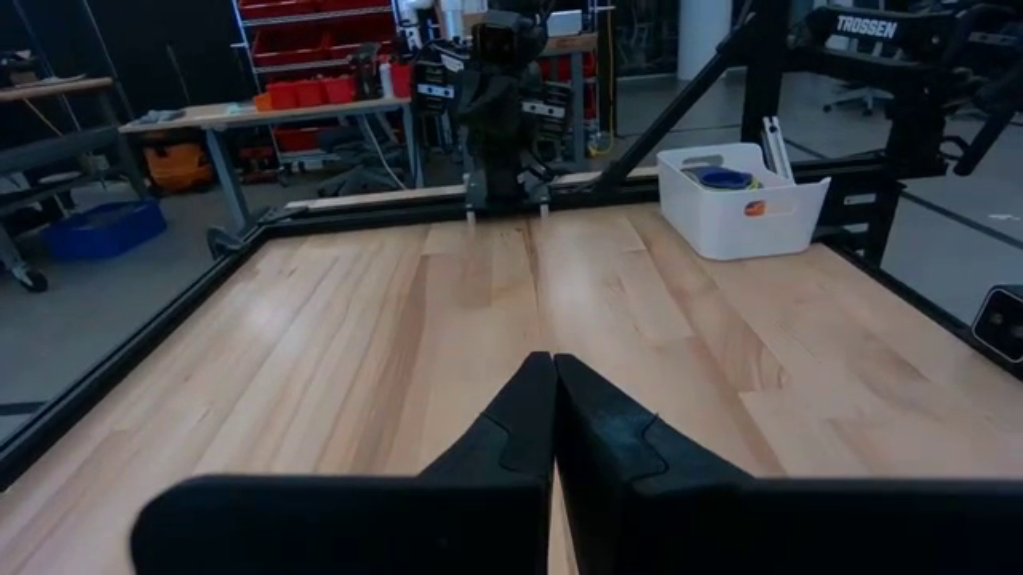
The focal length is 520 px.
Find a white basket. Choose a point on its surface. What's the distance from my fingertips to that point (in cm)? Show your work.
Where the fingertips would meet: pixel (563, 383), depth ≈ 11.0 cm
White basket: pixel (747, 222), depth ≈ 54.7 cm
Forward = object depth - fingertip depth = 54.7 - 11.0 = 43.7 cm
Right of the fingertips ≈ 23.6 cm
Down from the fingertips ≈ -9.4 cm
Straight-line distance = √(forward² + right² + down²) = √(43.7² + 23.6² + (-9.4)²) = 50.5 cm
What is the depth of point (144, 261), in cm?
304.8
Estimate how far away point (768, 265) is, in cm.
55.4
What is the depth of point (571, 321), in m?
0.492
